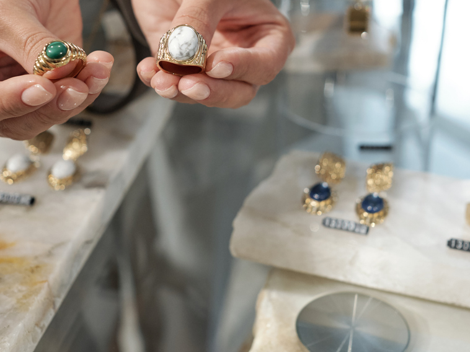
Work out how long the gold ring with green stone at [59, 57] is. [centimetres]
Answer:
2.3 cm.
Tell me the distance from the camera to the gold ring with green stone at [59, 57]. [centimetres]
Answer:
37.5 cm.
